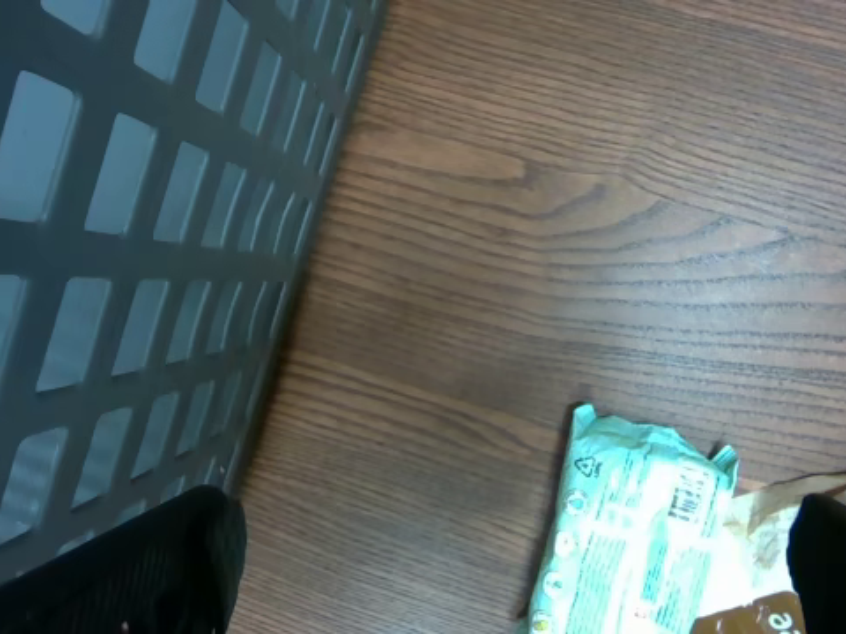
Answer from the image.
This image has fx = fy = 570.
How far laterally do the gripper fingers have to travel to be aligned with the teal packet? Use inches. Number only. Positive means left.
-2.4
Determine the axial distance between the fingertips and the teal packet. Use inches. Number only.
4.9
